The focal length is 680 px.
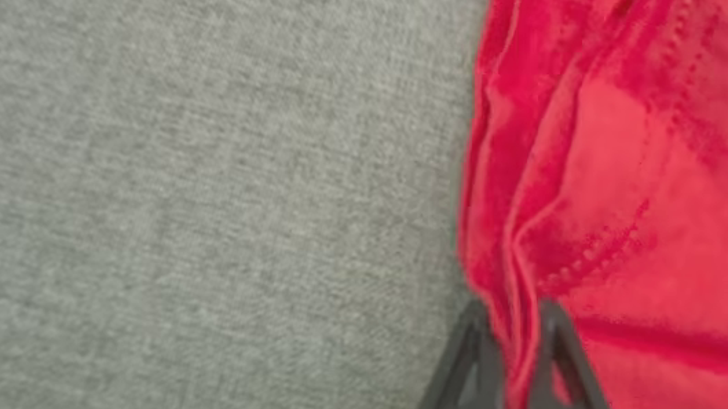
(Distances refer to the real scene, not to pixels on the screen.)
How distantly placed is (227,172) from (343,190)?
0.019 metres

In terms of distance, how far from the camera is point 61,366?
0.109m

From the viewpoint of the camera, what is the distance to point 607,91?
124 mm

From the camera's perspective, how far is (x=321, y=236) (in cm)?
11.7

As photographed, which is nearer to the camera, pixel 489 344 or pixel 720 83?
pixel 489 344

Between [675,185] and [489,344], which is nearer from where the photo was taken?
[489,344]

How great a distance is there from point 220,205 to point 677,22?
0.306 ft

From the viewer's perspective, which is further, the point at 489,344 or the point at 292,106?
the point at 292,106

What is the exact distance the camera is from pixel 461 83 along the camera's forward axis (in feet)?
0.417

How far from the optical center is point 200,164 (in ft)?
0.391

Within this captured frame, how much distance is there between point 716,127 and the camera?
0.125 m

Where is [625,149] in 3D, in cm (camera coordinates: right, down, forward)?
(4.7, -1.0, 11.8)

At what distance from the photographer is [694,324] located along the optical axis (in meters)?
0.113

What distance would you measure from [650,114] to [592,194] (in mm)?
25

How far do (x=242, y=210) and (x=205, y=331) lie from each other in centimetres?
2.1

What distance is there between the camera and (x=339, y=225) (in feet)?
0.385

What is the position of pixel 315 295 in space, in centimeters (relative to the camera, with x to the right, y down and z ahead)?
(-0.8, 1.5, 11.4)

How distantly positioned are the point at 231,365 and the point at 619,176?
0.241 ft

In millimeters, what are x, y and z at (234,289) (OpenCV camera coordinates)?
(-20, 14, 113)

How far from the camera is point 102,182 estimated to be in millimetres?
117

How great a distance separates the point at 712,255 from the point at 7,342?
0.393 feet
